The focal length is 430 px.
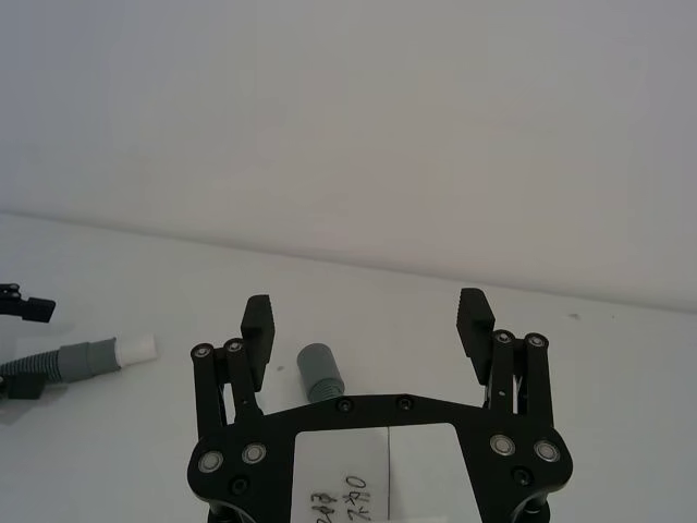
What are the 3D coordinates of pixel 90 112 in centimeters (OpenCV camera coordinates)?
(-26.8, -15.3, 43.7)

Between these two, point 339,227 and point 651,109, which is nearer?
point 651,109

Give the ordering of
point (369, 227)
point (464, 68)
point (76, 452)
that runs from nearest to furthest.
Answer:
point (76, 452), point (464, 68), point (369, 227)

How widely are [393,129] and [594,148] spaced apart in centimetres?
17.0

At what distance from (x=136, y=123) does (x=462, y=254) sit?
0.36 meters

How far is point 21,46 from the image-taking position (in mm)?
411

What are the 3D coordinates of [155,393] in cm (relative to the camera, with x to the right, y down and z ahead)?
(-14.4, 9.8, 31.4)

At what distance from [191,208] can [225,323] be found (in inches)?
6.44

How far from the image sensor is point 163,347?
35.1 cm

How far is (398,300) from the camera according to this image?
41.7cm

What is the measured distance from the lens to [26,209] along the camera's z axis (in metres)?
0.52

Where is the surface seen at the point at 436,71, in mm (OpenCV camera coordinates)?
(70, -156, 349)

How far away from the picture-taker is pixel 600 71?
12.85 inches

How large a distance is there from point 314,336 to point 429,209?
0.540 feet

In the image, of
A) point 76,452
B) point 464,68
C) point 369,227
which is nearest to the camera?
point 76,452

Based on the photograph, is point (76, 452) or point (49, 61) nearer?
point (76, 452)

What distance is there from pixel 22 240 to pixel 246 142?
28.4 centimetres

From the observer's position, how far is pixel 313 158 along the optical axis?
414 mm

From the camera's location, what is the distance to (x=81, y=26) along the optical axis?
0.39 meters

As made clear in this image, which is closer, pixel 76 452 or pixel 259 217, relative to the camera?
pixel 76 452

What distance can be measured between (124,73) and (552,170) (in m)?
0.41

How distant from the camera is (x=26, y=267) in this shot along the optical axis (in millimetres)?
432

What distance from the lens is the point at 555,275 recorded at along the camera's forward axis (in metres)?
0.42
